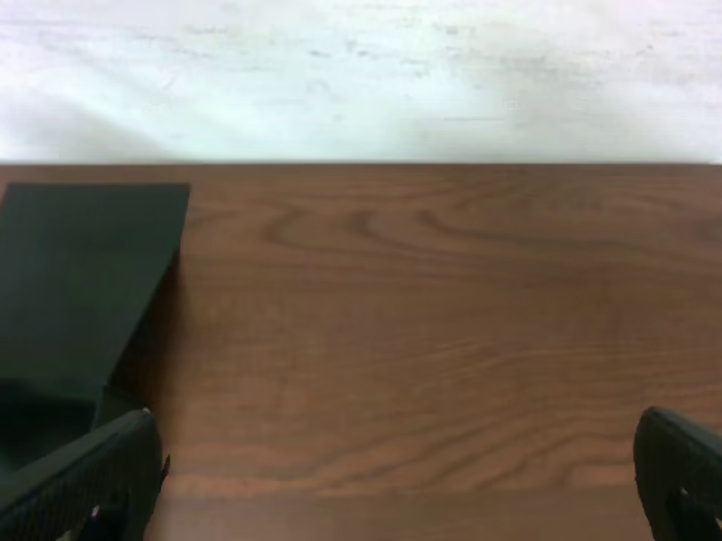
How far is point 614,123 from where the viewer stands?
1.728 ft

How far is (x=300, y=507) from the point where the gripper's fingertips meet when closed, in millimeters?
366

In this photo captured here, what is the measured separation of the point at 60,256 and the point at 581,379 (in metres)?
0.530

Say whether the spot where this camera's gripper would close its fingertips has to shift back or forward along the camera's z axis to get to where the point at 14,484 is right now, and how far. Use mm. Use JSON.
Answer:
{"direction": "back", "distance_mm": 25}

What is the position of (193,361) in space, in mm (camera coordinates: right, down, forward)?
(-158, 86, 472)

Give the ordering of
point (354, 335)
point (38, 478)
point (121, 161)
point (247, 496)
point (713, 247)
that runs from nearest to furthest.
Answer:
point (38, 478) → point (247, 496) → point (354, 335) → point (713, 247) → point (121, 161)

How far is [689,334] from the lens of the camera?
472 millimetres

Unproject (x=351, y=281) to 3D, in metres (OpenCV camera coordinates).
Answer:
(-0.009, 0.012, 0.505)

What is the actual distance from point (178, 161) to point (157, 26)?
7.00 inches

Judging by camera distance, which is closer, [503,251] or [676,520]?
[676,520]

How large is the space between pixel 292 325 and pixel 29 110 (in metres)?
0.363

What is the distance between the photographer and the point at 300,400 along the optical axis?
454 millimetres

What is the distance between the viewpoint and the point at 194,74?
0.488 metres

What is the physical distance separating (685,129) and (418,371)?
0.412 m

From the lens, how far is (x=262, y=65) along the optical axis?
476mm

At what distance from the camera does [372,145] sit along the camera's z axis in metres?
0.566

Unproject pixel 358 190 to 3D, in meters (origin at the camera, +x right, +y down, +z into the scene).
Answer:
(-0.002, -0.091, 0.554)

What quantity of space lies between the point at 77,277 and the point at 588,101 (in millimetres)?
546

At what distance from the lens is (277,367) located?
46.8 centimetres

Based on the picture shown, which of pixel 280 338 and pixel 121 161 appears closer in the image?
pixel 280 338

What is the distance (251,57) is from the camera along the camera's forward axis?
47.0 cm

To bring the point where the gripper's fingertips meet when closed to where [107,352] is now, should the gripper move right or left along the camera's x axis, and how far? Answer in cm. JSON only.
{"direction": "left", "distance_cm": 20.9}

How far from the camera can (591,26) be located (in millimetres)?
424

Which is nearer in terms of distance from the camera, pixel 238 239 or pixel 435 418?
pixel 435 418

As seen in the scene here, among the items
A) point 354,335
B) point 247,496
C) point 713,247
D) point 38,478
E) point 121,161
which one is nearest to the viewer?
point 38,478

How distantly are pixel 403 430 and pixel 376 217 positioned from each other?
227 mm

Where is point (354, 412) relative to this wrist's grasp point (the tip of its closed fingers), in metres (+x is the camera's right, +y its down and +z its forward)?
(-0.011, 0.096, 0.354)
